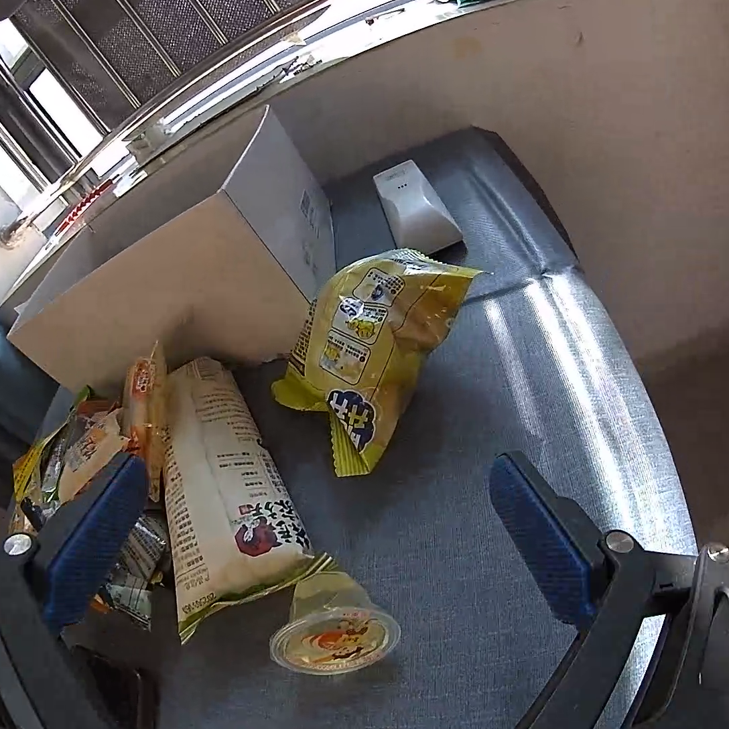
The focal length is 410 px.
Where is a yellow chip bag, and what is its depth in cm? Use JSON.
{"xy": [368, 358], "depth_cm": 17.0}
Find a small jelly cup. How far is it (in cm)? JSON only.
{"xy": [332, 630], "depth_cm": 11.4}
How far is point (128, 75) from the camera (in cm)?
72.8
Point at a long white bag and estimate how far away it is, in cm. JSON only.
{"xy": [221, 478], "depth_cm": 18.3}
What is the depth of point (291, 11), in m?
0.615
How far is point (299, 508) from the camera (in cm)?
19.4
